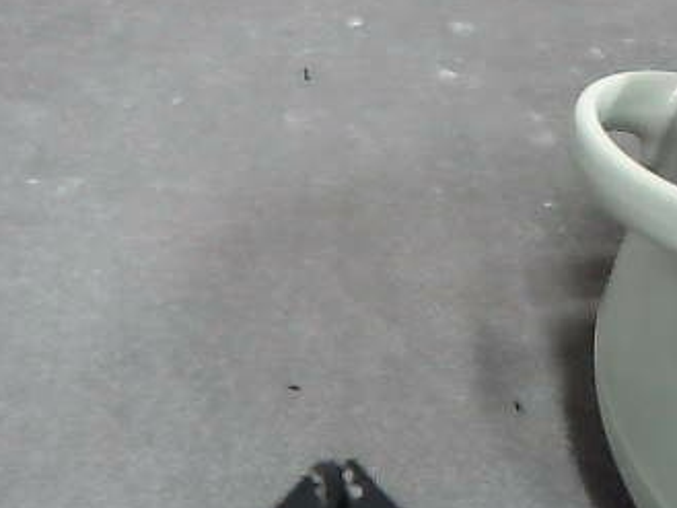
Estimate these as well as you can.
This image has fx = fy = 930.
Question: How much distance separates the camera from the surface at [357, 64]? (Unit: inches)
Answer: 20.5 inches.

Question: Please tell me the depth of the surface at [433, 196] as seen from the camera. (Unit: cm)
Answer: 41.0 centimeters.

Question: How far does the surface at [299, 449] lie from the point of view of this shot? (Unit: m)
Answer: 0.281 meters.

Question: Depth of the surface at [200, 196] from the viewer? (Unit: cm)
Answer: 39.7 centimeters.

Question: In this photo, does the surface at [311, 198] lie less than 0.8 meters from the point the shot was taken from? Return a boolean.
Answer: True

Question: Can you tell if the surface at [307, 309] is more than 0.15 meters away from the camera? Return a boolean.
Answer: True

